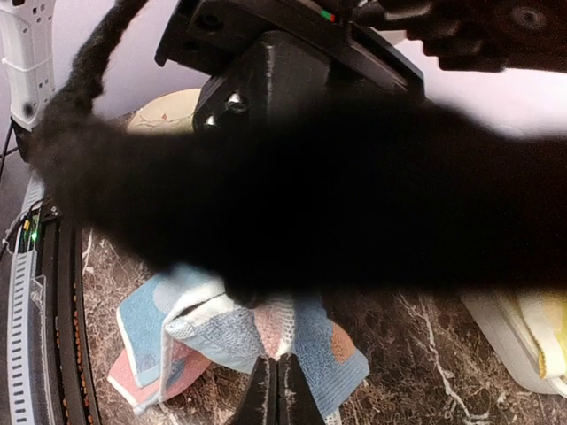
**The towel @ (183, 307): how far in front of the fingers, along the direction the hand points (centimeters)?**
2.2cm.

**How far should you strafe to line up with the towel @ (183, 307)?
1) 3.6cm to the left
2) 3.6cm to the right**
1

